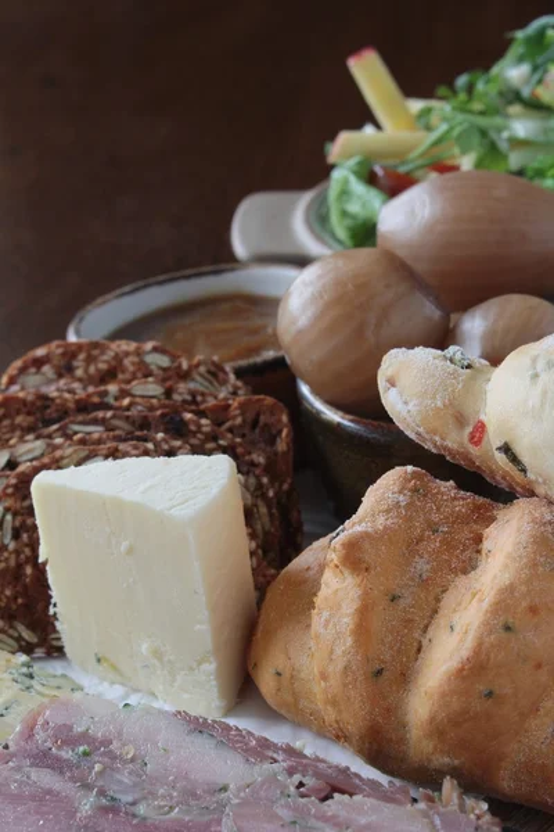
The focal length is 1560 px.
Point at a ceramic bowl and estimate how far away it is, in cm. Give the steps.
Location: (197, 290)
Endpoints: (89, 304), (283, 357)
Size in pixels = sqrt((283 - 89)^2 + (357 - 304)^2) = 201 px
True size: about 7.0 cm
Distance from the camera = focal length * true size / size in pixels = 1560 * 7.0 / 201 = 54.3 cm
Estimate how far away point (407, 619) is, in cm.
36.4
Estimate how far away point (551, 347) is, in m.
0.36
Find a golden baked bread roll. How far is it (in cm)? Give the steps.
Location: (459, 411)
Endpoints: (388, 352), (553, 488)
Size in pixels = sqrt((553 - 388)^2 + (488 - 352)^2) = 214 px
True size: about 5.1 cm
Distance from the camera = focal length * true size / size in pixels = 1560 * 5.1 / 214 = 37.2 cm
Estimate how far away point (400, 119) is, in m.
0.71
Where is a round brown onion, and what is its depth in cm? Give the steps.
Location: (355, 323)
Endpoints: (298, 376), (413, 271)
Size in pixels = sqrt((413 - 298)^2 + (376 - 271)^2) = 156 px
True size: about 4.4 cm
Distance from the camera = focal length * true size / size in pixels = 1560 * 4.4 / 156 = 44.0 cm
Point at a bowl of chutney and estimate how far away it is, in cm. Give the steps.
Location: (202, 318)
Endpoints: (81, 309), (274, 329)
Size in pixels = sqrt((274 - 81)^2 + (329 - 309)^2) = 194 px
True size: about 6.7 cm
Distance from the camera = focal length * true size / size in pixels = 1560 * 6.7 / 194 = 53.9 cm
